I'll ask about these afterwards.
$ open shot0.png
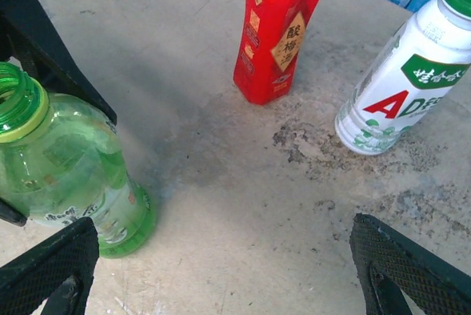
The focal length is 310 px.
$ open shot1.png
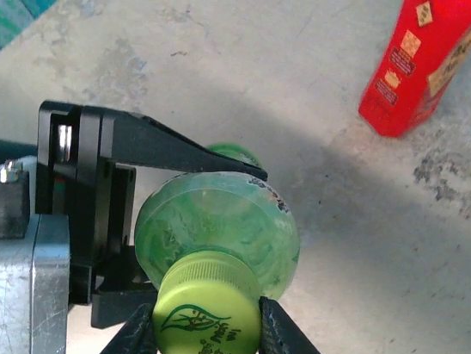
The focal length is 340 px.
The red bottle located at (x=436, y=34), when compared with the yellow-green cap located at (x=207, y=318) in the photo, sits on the right.
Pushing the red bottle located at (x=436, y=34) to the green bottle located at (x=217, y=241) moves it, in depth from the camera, closer
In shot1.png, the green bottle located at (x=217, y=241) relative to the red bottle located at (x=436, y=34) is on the left.
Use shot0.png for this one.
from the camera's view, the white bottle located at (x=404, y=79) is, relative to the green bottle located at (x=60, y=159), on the right.
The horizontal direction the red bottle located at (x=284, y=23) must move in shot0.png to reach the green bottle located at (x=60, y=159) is left.
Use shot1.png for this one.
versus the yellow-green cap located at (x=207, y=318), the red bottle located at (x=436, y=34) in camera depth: farther
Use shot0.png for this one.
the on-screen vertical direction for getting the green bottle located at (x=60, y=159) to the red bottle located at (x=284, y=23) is up
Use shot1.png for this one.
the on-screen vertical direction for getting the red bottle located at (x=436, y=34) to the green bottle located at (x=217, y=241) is down
